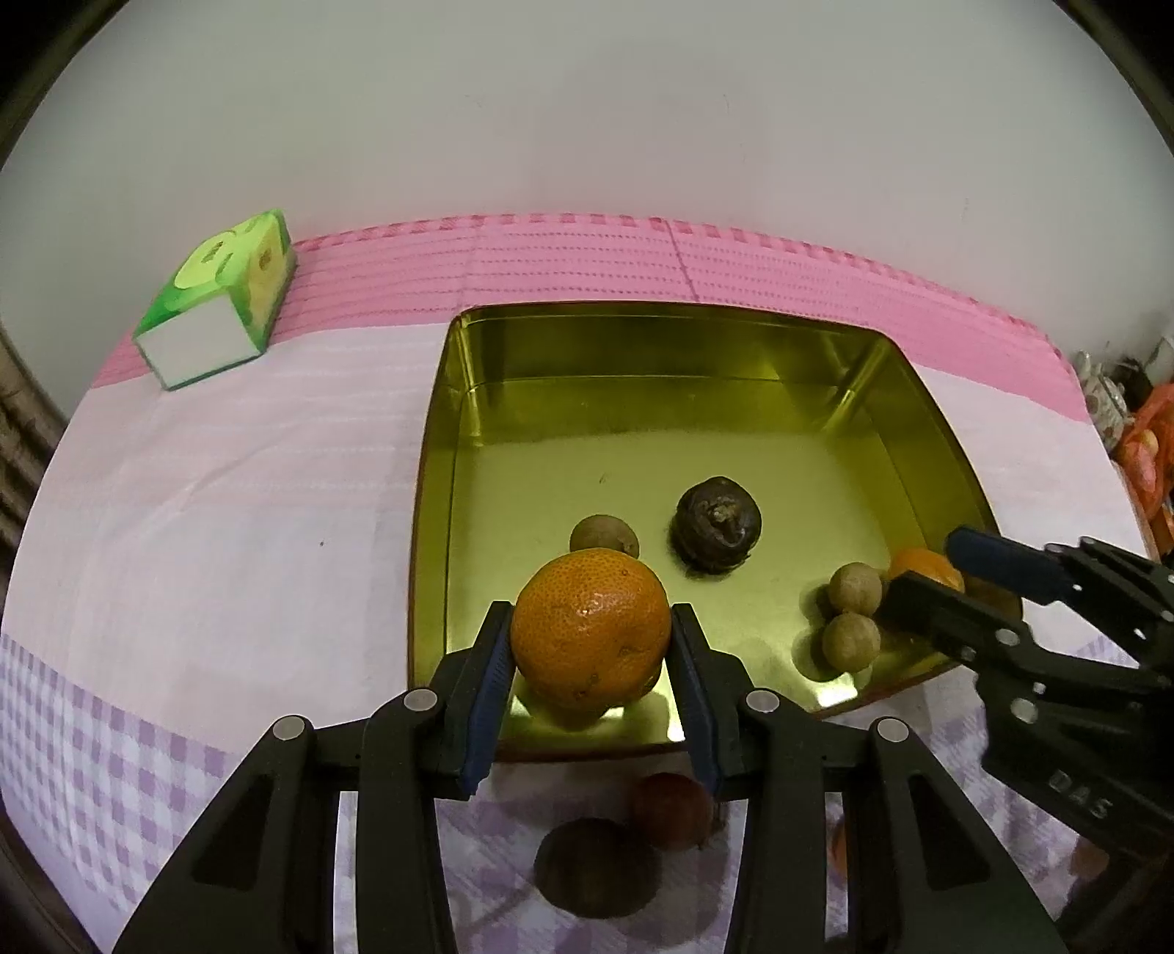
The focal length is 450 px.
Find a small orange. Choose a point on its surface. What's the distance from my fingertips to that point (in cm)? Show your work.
Where the fingertips would meet: pixel (585, 613), depth ~ 13.1 cm
Small orange: pixel (588, 630), depth ~ 9.7 cm
Ahead = object depth - fingertip depth = 9.7 - 13.1 = -3.4 cm
Right of the fingertips ~ 0.1 cm
Down from the fingertips ~ -0.5 cm
Distance = sqrt(ahead**2 + right**2 + down**2) = sqrt((-3.4)**2 + 0.1**2 + (-0.5)**2) = 3.4 cm
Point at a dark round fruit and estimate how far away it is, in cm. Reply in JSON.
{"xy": [593, 869], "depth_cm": 9.7}
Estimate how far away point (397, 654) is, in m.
0.15
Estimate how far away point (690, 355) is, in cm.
22.2
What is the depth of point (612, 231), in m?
0.32
